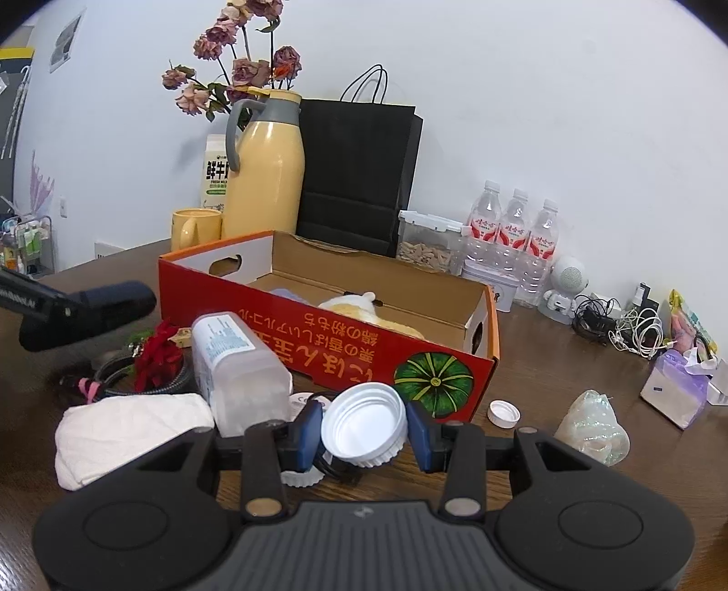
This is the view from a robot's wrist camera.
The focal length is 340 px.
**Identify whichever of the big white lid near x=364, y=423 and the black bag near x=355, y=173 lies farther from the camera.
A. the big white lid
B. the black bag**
B

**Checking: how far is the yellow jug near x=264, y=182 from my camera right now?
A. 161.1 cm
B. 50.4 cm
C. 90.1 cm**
B

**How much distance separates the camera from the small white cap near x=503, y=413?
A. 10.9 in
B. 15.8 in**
A

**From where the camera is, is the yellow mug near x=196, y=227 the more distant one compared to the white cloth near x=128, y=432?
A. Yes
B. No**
A

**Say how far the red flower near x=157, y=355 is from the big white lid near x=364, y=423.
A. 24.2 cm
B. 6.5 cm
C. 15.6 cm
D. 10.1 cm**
C

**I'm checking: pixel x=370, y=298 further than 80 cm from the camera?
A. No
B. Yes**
A

